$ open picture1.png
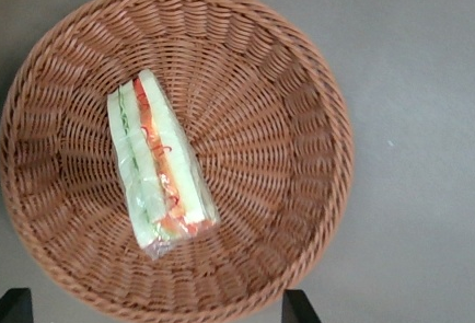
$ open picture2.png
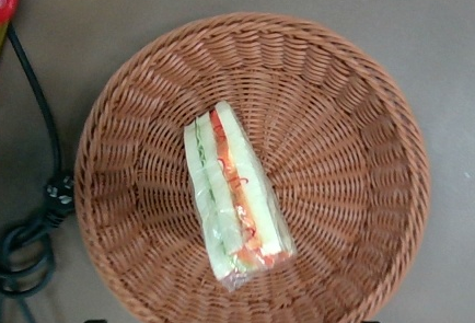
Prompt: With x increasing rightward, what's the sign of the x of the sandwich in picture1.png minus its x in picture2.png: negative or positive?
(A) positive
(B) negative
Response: (B)

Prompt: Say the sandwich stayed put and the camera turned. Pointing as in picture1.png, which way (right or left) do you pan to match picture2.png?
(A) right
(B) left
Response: (B)

